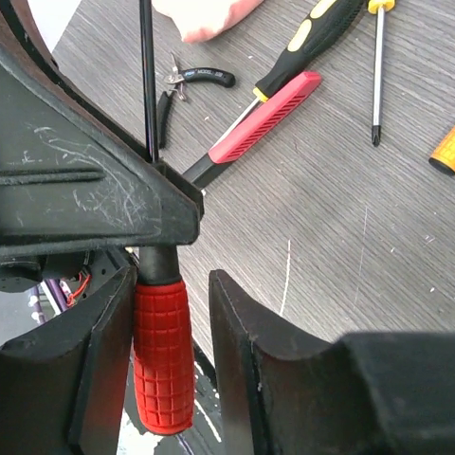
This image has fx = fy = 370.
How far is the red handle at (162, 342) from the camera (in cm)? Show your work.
True size ≈ 5.3 cm
Endpoints: (159, 286), (167, 434)
Apparent size = √((167 − 159)² + (434 − 286)²) = 148 px
Depth = focal length × true size ÷ apparent size = 370 × 5.3 ÷ 148 = 13.2 cm
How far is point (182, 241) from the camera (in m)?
0.121
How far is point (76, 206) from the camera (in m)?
0.120
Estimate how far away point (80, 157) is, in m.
0.117
